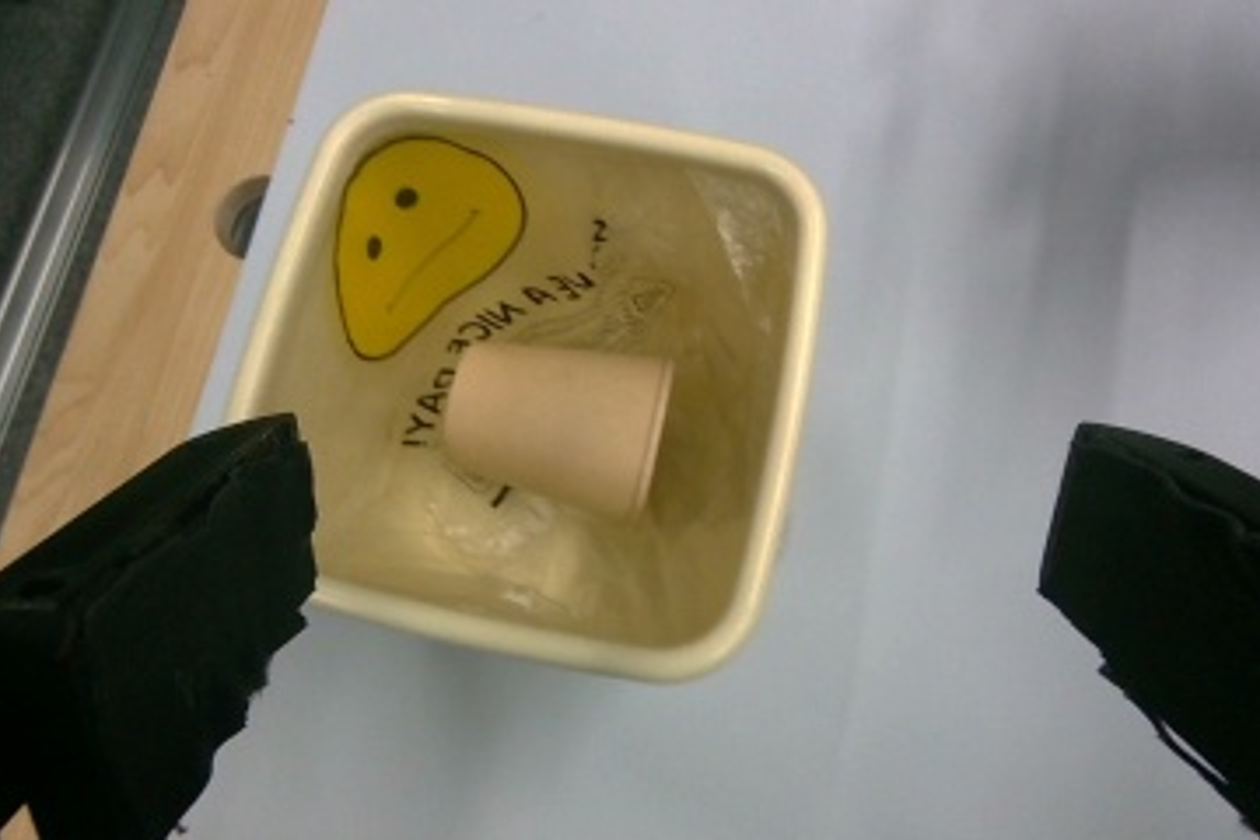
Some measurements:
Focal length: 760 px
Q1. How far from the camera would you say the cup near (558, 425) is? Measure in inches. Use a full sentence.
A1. Along the camera's viewing axis, the cup near (558, 425) is 11.2 in out.

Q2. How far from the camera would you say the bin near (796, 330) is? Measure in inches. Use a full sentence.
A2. Along the camera's viewing axis, the bin near (796, 330) is 8.3 in out.

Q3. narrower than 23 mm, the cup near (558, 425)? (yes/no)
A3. No

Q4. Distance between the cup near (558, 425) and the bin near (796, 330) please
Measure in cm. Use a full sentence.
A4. The cup near (558, 425) and the bin near (796, 330) sit about 10.6 cm from each other.

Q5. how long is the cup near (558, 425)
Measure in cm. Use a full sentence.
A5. The true length of the cup near (558, 425), not its pixel size, is 8.4 cm.

